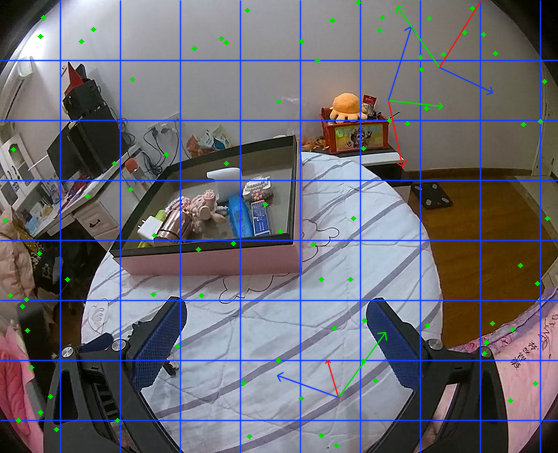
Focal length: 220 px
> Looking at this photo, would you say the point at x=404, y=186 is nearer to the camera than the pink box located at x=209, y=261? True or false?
false
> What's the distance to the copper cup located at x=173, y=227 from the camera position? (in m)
around 0.276 metres
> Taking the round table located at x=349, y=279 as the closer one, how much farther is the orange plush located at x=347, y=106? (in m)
around 0.630 metres
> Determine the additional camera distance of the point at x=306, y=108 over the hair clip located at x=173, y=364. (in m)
around 0.789 metres
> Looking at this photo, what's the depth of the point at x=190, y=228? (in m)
around 0.299 metres
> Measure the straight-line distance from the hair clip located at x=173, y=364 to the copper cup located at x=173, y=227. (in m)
around 0.179 metres
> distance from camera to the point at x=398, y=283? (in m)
around 0.187 metres
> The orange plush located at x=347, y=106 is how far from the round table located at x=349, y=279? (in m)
around 0.956 metres
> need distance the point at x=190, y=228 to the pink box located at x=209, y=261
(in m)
around 0.091 metres
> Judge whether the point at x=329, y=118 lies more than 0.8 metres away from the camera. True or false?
true
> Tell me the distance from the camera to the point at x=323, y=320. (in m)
around 0.186 metres
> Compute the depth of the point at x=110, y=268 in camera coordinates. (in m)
around 0.320 metres
